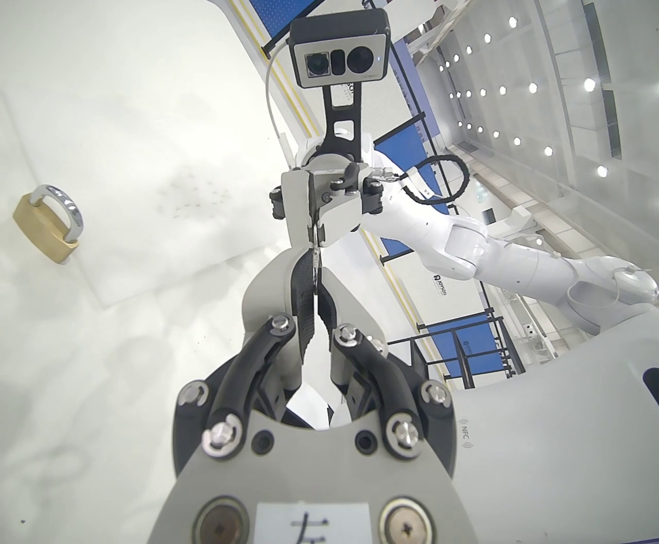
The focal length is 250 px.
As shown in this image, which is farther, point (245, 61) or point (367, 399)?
point (245, 61)

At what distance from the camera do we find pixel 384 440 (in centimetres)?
5.9

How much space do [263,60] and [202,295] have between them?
3.12m

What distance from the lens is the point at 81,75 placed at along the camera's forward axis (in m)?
0.22

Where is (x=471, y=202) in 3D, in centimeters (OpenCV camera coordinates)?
(348.4, -160.8, 552.9)

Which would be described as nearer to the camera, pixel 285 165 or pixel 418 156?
pixel 285 165

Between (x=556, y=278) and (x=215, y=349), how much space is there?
538 mm

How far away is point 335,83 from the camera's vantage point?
177 millimetres

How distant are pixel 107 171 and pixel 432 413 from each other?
311 mm

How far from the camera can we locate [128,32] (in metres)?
0.28

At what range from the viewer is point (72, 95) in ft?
0.68

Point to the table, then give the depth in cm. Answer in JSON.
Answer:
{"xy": [153, 102], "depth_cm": 28.9}

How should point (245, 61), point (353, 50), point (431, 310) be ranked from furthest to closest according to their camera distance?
point (431, 310), point (245, 61), point (353, 50)

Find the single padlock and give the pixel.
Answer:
(45, 224)

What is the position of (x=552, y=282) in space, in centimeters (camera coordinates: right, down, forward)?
(39.8, 1.7, 40.0)

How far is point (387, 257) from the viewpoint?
11.742ft

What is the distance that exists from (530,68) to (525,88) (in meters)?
0.37

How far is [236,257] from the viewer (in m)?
0.34

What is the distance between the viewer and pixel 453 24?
4.37m
